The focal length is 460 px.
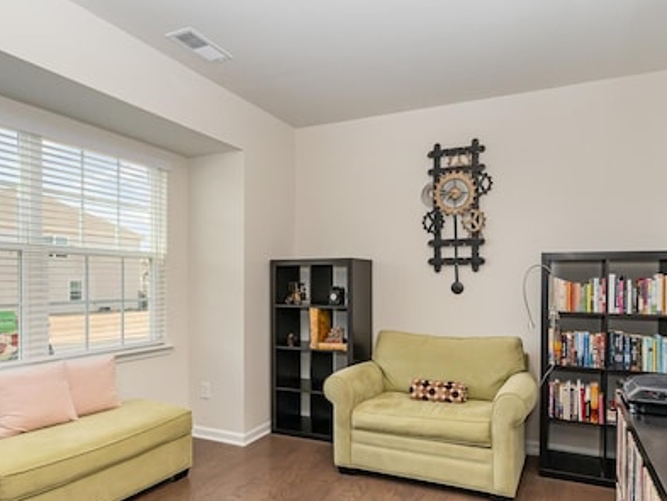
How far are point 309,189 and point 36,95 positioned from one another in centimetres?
212

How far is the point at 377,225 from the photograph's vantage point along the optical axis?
4.03m

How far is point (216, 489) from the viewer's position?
9.36 feet

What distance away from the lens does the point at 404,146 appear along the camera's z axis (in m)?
3.94

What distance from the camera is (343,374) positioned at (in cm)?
312

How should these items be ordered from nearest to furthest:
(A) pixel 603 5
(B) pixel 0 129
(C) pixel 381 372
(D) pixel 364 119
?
1. (A) pixel 603 5
2. (B) pixel 0 129
3. (C) pixel 381 372
4. (D) pixel 364 119

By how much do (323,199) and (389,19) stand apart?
1920 mm

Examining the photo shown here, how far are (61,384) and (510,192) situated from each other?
128 inches

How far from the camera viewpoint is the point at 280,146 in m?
4.29

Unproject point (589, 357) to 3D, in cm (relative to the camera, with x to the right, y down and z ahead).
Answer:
(167, 69, 281)

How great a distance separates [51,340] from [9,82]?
1.51 meters

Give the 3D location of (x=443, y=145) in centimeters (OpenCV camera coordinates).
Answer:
(91, -85, 377)

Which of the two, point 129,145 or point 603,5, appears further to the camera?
point 129,145

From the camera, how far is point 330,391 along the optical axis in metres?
3.01

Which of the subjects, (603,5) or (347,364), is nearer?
(603,5)

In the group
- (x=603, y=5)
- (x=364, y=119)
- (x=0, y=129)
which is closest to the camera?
(x=603, y=5)

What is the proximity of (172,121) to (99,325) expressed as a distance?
1496 millimetres

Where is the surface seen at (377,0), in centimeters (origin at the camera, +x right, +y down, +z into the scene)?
(24, -126, 244)

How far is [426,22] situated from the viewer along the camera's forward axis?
262 centimetres

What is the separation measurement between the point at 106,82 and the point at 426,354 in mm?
2650

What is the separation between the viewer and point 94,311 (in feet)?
11.1

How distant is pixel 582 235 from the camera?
322cm

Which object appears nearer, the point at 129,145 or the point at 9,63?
the point at 9,63
